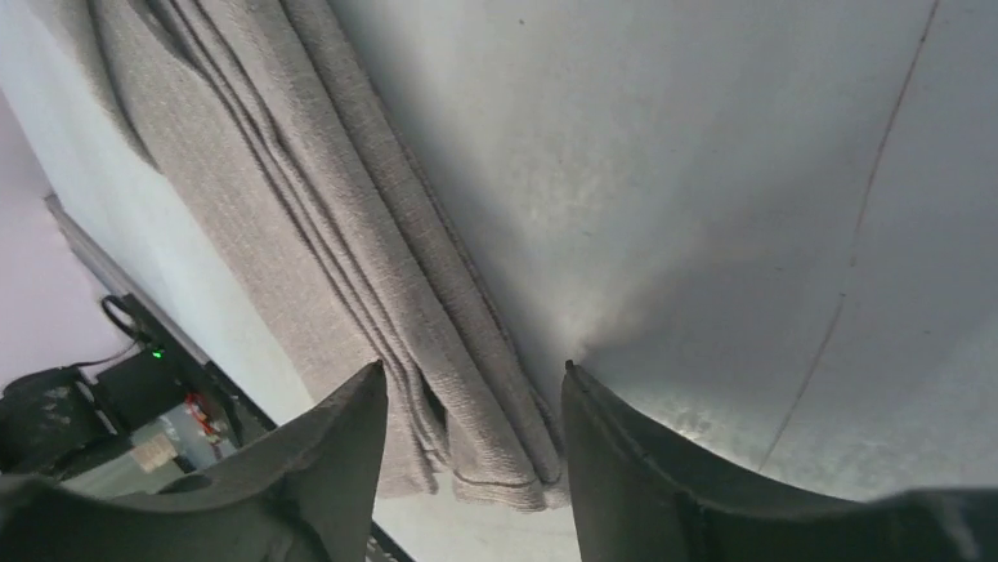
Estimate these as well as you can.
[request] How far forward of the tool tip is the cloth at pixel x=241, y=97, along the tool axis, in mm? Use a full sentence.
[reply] The cloth at pixel x=241, y=97 lies ahead of the gripper tips, along the gripper axis, by 82 mm.
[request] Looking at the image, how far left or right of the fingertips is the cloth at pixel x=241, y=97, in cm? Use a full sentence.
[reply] The TCP must translate sideways to align with the cloth at pixel x=241, y=97, by 7.4 cm to the left.
